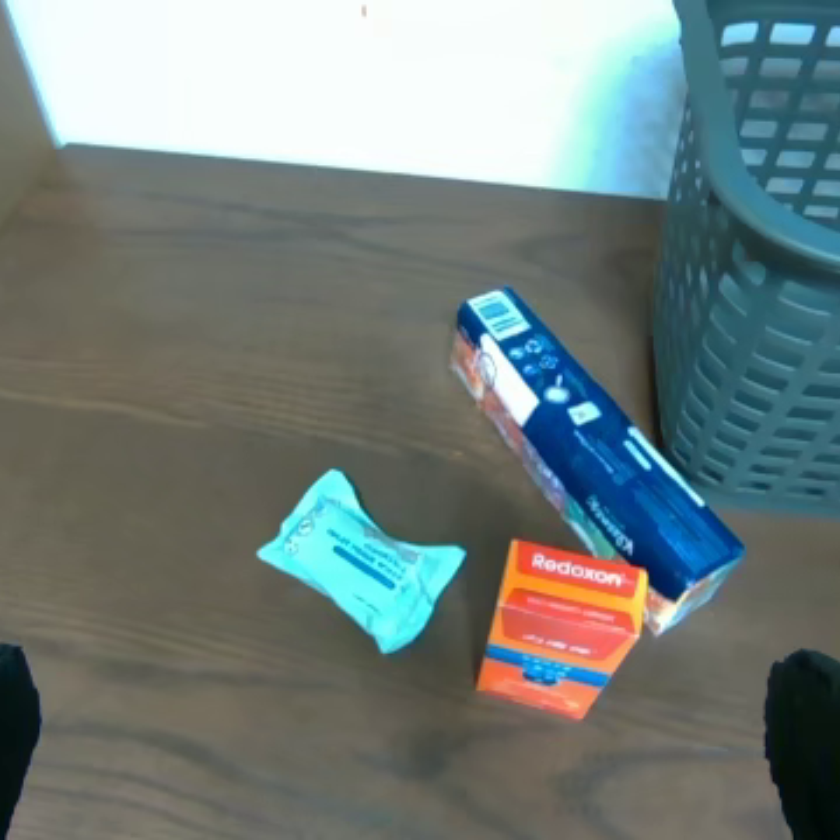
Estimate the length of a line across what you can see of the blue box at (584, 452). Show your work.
Real span ~ 7.7 cm
Opposite edges: (541, 486), (628, 419)
Span in the image = sqrt((628 - 541)**2 + (486 - 419)**2) = 110 px
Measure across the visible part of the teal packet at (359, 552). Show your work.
Real span ~ 11.8 cm
Opposite edges: (298, 504), (432, 608)
Span in the image = sqrt((432 - 298)**2 + (608 - 504)**2) = 170 px
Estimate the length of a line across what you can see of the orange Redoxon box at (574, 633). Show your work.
Real span ~ 6.6 cm
Opposite edges: (496, 615), (630, 647)
Span in the image = sqrt((630 - 496)**2 + (647 - 615)**2) = 138 px
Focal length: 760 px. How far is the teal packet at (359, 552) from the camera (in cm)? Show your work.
Depth = focal length * real span / span in the image = 760 * 11.8 / 170 = 52.8 cm
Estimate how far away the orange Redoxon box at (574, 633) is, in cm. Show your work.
Depth = focal length * real span / span in the image = 760 * 6.6 / 138 = 36.3 cm
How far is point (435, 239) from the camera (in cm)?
73.7
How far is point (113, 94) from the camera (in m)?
0.785
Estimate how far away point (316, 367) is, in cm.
64.3
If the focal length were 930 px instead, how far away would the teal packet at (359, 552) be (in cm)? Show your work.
Depth = focal length * real span / span in the image = 930 * 11.8 / 170 = 64.6 cm
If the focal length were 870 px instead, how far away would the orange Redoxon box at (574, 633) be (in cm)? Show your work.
Depth = focal length * real span / span in the image = 870 * 6.6 / 138 = 41.6 cm
